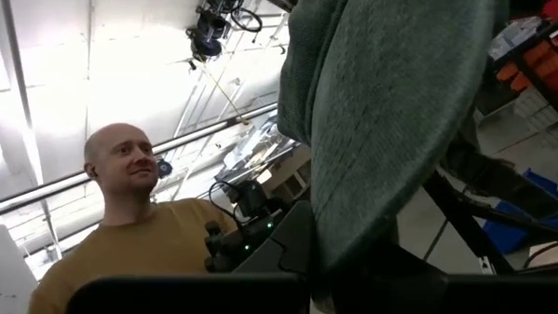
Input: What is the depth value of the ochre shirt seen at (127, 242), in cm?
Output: 62.2cm
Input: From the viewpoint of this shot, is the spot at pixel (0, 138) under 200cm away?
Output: no
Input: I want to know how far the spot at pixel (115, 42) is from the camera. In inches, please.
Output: 107.4in
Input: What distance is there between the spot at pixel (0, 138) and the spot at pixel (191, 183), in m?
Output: 3.163m
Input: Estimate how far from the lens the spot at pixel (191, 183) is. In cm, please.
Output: 565.8cm
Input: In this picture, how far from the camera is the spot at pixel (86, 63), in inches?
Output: 106.1in
